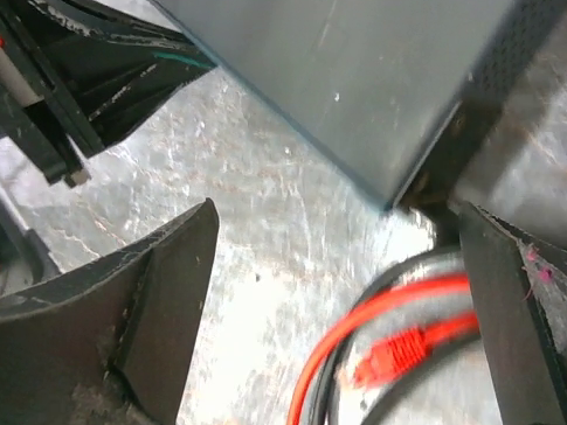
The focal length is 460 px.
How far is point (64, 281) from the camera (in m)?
0.086
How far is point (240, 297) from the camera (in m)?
0.253
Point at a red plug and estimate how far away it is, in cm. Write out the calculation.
Pixel: (396, 354)
Opposite edges: (405, 331), (420, 361)
Apparent size = √((420 − 405)² + (361 − 331)²) = 34 px
True size ≈ 1.2 cm
Depth = focal length × true size / apparent size = 460 × 1.2 / 34 = 16.2 cm
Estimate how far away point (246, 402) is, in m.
0.250
